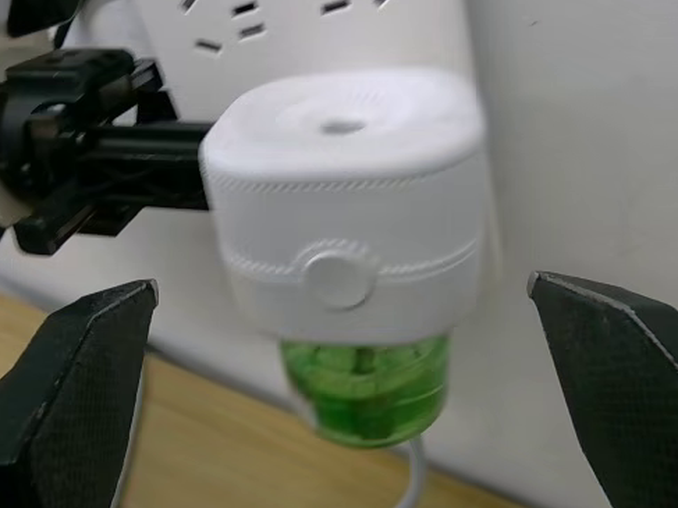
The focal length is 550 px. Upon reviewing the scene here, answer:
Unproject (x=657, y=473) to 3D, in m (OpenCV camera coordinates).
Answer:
(0.040, 0.027, 0.072)

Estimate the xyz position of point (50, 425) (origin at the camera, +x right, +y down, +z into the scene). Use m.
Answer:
(-0.033, 0.020, 0.060)

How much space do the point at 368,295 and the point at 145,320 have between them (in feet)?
0.141

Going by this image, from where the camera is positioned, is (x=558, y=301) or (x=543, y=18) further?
(x=543, y=18)

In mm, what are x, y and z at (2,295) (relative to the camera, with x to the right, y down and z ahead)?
(-335, 42, 519)

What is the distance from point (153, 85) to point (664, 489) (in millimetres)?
190

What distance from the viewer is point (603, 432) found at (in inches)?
3.26

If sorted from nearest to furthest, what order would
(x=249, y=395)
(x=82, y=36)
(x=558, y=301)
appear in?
(x=558, y=301) → (x=82, y=36) → (x=249, y=395)

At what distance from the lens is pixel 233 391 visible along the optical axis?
1.306 ft

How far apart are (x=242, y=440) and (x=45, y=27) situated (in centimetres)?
28.6

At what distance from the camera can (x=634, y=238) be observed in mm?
202

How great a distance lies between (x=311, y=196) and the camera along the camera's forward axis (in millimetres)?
101

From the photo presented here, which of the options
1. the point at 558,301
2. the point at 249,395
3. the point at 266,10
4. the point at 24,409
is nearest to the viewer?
the point at 24,409

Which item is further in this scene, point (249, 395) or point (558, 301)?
point (249, 395)

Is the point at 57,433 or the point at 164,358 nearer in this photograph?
the point at 57,433

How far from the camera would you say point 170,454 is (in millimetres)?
368

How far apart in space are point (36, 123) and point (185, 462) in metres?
0.271

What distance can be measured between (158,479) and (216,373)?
0.092 metres

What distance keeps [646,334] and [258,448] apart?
32.5cm

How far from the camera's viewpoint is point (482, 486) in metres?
0.341

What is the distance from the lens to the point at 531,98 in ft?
0.599

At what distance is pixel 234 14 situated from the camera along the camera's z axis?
16.9 cm

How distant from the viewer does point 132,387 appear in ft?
0.296
